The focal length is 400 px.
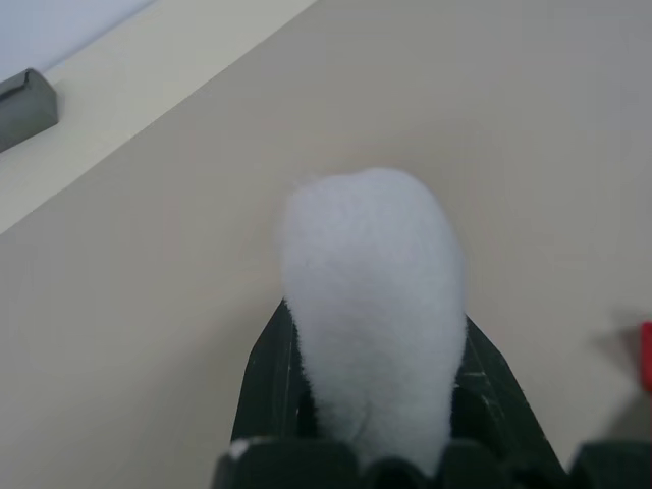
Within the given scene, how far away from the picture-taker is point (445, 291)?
6.4 cm

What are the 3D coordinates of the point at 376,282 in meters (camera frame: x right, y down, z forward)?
(0.008, 0.006, 0.060)

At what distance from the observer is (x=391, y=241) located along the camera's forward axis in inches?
2.47

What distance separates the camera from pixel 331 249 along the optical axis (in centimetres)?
6.3

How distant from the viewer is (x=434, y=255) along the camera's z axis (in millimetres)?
65

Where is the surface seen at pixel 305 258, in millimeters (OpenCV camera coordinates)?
(-3, 3, 64)

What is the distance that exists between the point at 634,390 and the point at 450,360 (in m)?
0.099

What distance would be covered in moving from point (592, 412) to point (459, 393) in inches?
3.53

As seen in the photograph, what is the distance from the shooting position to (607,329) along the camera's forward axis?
131 millimetres

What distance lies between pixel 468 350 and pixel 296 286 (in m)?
0.030

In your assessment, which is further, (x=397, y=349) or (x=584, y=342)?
(x=584, y=342)

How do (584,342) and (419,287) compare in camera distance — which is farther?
(584,342)

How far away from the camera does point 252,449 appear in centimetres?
5.1

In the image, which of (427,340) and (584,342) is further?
(584,342)

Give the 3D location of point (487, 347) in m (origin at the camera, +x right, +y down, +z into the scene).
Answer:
(0.027, 0.018, 0.066)

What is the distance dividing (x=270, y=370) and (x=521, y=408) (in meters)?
0.039

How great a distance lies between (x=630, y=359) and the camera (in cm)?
12.5

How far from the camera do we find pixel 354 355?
0.061 m

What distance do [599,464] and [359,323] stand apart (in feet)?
0.116

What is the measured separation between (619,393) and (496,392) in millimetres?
91

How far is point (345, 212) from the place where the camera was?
0.064 m
